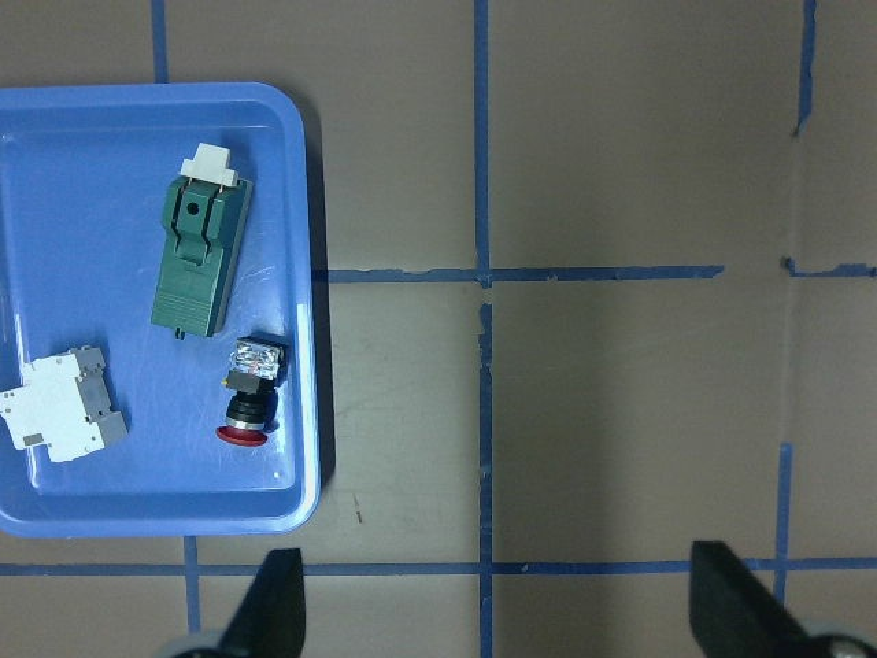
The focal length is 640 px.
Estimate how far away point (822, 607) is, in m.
0.52
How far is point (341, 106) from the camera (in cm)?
47.9
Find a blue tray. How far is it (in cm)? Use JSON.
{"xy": [92, 156], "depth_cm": 48.1}
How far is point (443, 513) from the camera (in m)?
0.51
